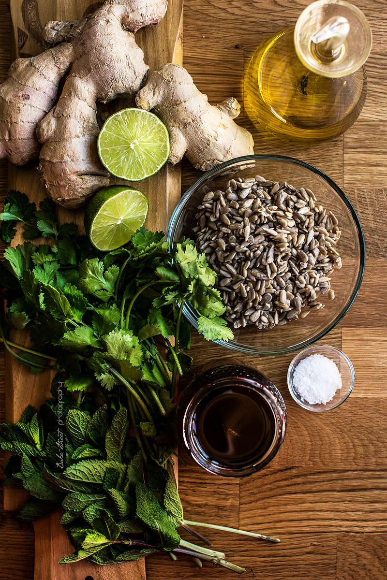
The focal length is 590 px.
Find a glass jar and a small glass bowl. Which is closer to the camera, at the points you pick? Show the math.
Glass jar: at (231, 420), depth ≈ 41.7 cm
Small glass bowl: at (342, 368), depth ≈ 47.7 cm
Comparison: 41.7 < 47.7
Closer: glass jar
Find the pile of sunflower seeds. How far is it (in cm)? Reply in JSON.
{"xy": [267, 249], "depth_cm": 44.1}
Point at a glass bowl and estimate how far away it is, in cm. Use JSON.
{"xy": [345, 249], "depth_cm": 46.3}
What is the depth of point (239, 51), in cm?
47.5
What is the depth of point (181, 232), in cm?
46.6
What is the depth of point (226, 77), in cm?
47.6
